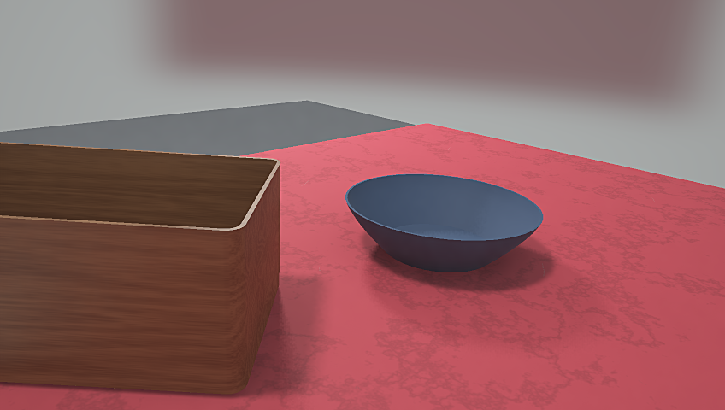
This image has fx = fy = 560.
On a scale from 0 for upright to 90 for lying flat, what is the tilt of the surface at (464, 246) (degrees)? 30
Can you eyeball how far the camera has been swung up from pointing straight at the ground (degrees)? 70
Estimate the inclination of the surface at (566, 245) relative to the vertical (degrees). 90
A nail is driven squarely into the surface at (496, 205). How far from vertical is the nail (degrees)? 52
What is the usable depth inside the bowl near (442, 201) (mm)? 38
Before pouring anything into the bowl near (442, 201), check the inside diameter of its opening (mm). 156
